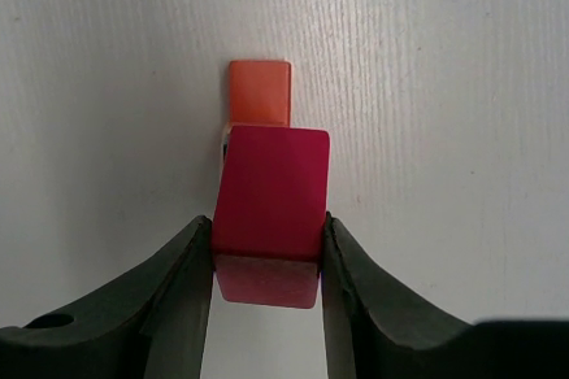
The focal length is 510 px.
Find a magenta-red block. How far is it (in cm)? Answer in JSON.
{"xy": [270, 209], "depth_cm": 13.9}
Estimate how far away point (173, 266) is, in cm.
10.2
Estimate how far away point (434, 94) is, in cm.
28.2
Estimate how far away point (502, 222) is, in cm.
30.4
